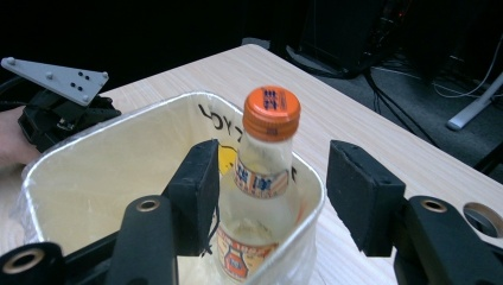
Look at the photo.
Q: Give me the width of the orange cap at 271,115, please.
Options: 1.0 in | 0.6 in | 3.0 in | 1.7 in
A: 1.0 in
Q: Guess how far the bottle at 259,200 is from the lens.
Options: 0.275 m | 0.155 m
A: 0.155 m
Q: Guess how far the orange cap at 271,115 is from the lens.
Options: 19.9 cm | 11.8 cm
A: 11.8 cm
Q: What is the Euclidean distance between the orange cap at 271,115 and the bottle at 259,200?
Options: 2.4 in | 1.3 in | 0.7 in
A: 2.4 in
